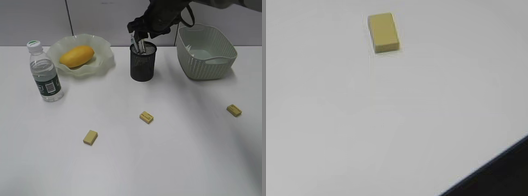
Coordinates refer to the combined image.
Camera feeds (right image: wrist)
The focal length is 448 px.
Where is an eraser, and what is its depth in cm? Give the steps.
Location: (385, 34)
Opposite edges: (380, 14), (387, 52)
Apparent size = sqrt((387 - 380)**2 + (52 - 14)**2) = 39 px
Actual size ~ 3.4 cm
Depth = focal length * actual size / apparent size = 448 * 3.4 / 39 = 39.1 cm
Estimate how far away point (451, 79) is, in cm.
37.2
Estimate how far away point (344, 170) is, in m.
0.339
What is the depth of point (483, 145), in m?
0.349
